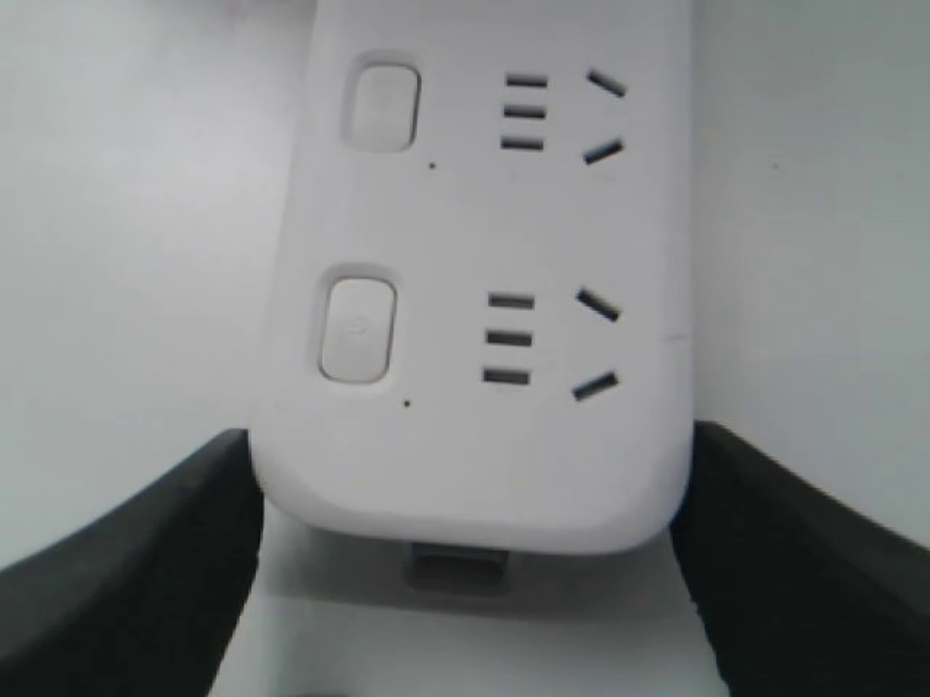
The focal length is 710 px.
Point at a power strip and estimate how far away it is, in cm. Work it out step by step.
Pixel: (475, 381)
Edges: (276, 276), (688, 276)
Apparent span = 688 - 276 = 412 px
Real span ≈ 6.3 cm
Distance = focal length × real span / apparent span = 710 × 6.3 / 412 = 10.9 cm
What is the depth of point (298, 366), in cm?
10.5
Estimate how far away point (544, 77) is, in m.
0.118
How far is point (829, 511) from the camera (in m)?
0.087
